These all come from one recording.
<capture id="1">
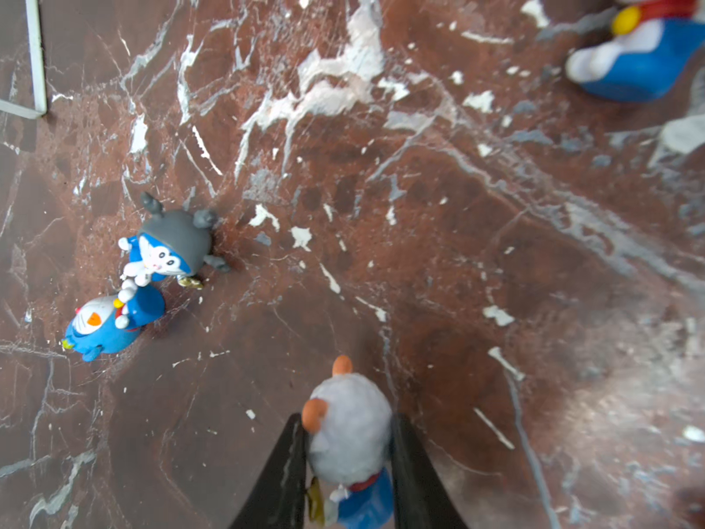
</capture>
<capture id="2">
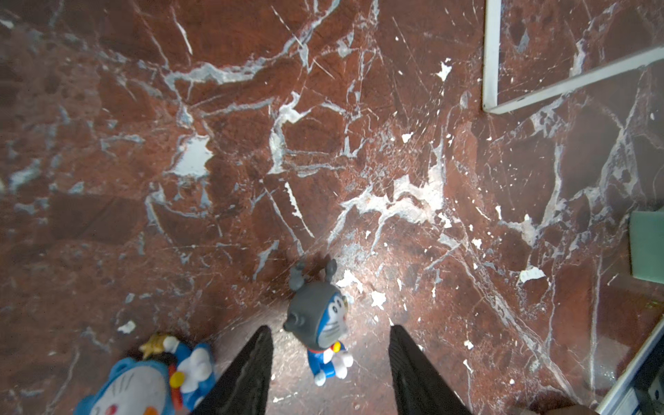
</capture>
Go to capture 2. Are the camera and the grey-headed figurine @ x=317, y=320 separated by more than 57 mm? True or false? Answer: True
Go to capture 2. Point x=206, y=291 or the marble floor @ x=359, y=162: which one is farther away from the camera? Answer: the marble floor @ x=359, y=162
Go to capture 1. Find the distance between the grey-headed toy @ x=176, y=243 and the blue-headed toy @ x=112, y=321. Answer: I get 63 mm.
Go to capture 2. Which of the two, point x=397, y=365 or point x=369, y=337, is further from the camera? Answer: Point x=369, y=337 is more distant.
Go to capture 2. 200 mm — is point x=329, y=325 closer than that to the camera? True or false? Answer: True
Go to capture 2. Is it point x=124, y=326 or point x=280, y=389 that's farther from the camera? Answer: Farther: point x=280, y=389
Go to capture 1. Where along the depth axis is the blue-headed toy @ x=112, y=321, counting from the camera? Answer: Maybe 150 mm.
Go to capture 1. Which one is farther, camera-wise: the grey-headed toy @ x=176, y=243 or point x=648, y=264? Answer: Looks like the grey-headed toy @ x=176, y=243.
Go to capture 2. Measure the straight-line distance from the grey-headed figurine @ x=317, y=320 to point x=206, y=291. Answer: About 58 mm, straight-line.
